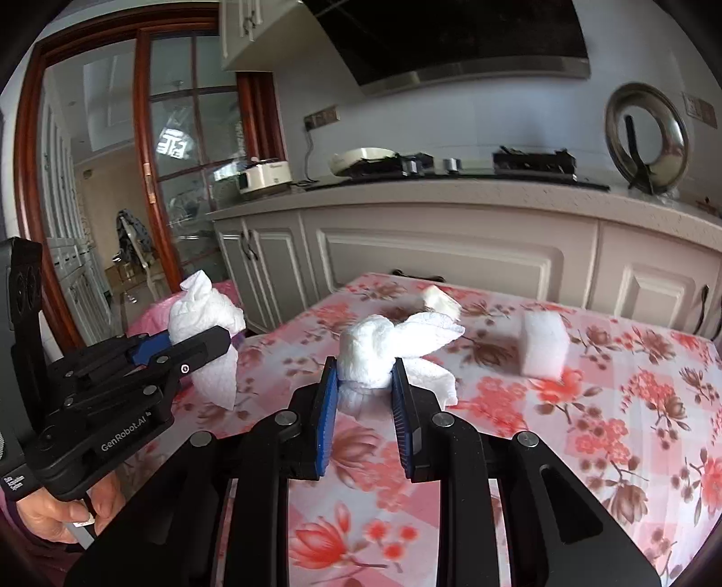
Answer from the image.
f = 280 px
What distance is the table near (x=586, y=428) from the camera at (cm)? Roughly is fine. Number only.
19

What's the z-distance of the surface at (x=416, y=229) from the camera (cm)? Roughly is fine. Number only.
56

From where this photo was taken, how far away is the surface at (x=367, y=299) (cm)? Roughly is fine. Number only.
53

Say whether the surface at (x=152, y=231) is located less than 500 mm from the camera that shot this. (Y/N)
N

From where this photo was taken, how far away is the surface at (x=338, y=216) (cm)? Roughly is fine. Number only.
68

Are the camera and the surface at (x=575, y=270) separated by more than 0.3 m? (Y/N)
Y

